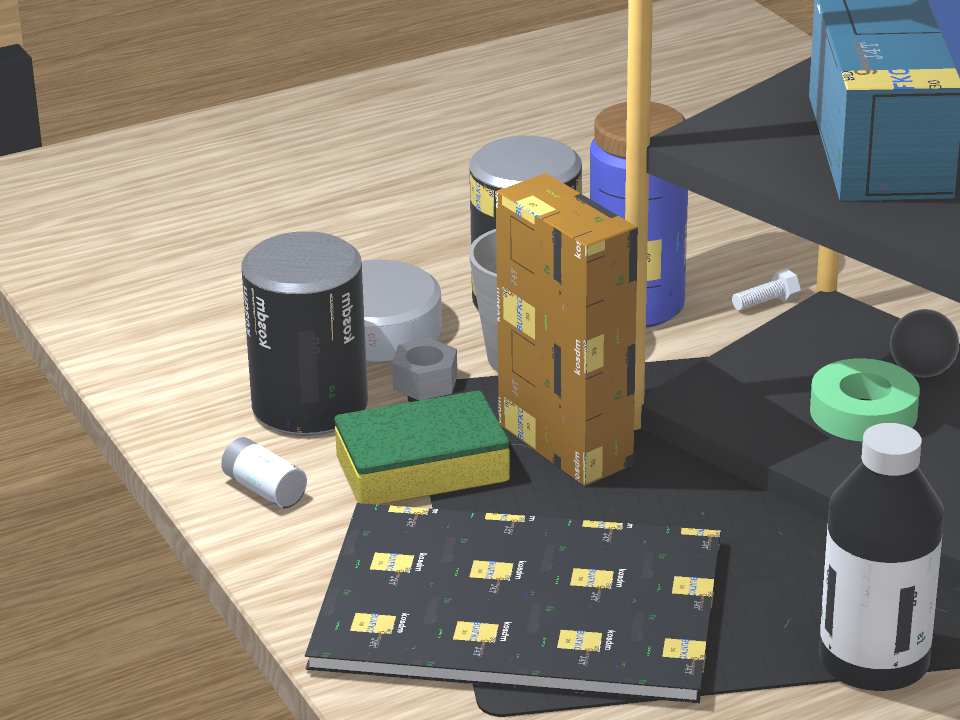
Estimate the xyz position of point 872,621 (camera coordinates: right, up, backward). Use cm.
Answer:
(20.8, -13.8, -134.7)

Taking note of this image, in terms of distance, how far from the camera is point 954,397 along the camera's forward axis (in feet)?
5.21

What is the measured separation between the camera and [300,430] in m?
1.59

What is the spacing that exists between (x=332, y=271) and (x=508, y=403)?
13.8 centimetres

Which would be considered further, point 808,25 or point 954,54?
point 808,25

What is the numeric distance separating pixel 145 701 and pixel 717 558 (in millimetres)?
1074

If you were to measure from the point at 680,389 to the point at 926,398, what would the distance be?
0.502 feet

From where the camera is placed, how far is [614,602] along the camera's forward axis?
1.43 metres

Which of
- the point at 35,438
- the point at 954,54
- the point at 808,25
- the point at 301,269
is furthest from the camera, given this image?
the point at 808,25

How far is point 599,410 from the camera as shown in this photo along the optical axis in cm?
151.8

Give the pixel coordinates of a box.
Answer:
(566, 326)

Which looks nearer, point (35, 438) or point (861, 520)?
point (861, 520)

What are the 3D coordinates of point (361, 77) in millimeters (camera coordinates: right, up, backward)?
(-95, 226, -2041)

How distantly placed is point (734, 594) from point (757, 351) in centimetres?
23.9

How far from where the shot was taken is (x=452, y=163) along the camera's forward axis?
1.91m

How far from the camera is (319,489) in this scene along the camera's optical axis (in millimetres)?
1545

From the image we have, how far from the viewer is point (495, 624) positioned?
1.41 metres

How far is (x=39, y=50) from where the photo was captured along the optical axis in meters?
3.69
